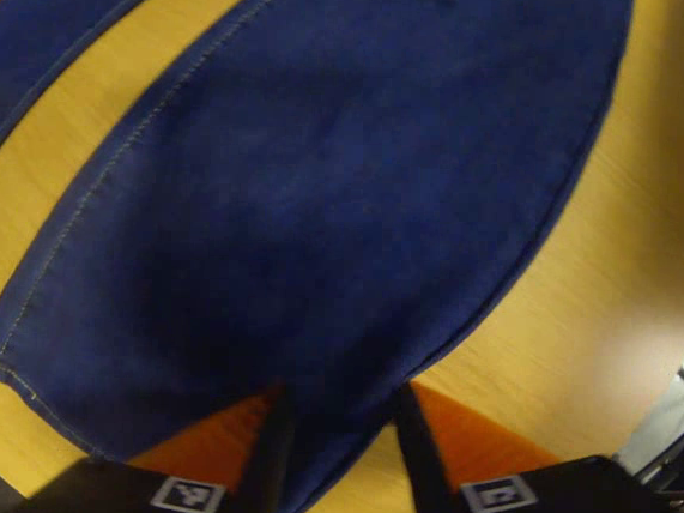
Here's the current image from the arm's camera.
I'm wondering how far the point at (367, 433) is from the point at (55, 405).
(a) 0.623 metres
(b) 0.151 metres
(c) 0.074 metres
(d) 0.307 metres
b
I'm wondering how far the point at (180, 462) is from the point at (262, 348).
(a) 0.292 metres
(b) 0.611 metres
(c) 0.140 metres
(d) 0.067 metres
d
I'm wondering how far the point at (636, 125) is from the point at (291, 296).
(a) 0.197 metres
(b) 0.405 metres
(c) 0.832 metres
a
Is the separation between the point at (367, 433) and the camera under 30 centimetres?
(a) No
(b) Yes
b
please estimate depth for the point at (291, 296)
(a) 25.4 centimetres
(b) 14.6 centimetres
b
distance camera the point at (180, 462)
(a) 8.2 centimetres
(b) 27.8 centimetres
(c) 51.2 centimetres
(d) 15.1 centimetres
a
